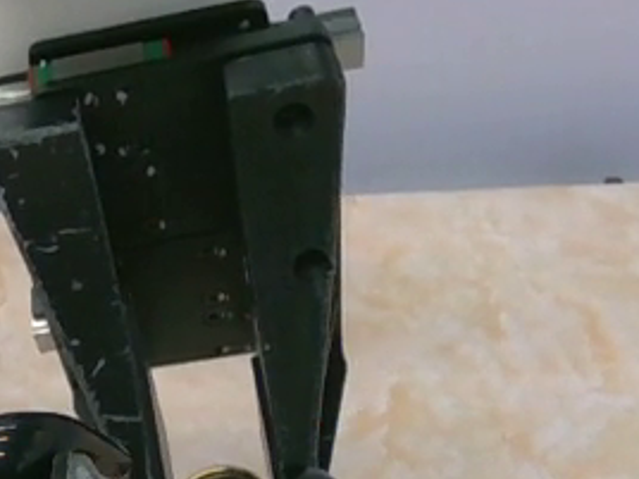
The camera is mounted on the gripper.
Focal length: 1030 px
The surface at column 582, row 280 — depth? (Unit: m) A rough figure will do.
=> Around 0.65 m
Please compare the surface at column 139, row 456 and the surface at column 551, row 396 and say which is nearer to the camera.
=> The surface at column 139, row 456
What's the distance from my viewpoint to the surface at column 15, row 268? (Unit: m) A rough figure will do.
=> Around 0.65 m
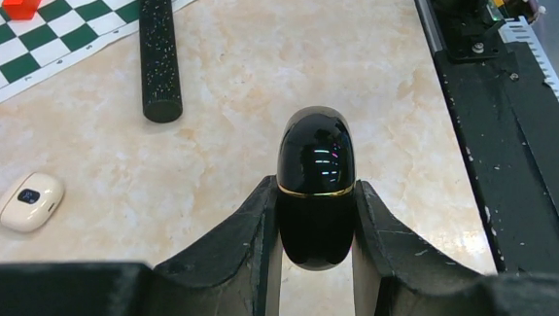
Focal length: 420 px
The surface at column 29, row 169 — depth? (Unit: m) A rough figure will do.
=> Around 0.43 m
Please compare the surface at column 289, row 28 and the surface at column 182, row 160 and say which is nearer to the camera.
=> The surface at column 182, row 160
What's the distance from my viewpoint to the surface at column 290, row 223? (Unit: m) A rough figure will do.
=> Around 0.12 m
